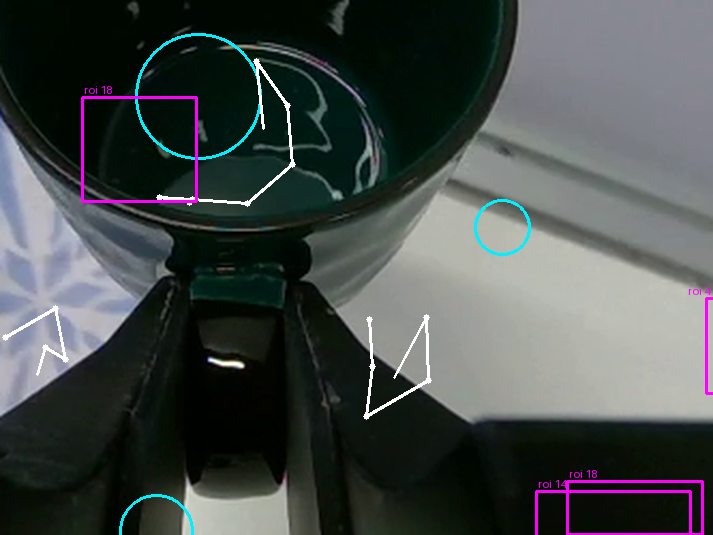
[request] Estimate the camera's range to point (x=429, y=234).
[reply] 36.1 cm
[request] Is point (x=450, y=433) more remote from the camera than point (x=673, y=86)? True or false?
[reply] false
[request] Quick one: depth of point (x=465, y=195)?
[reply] 37.7 cm
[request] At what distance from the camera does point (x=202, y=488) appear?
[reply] 13.7 cm
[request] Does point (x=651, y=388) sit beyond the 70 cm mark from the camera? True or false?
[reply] false
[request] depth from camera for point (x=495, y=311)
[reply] 35.6 cm
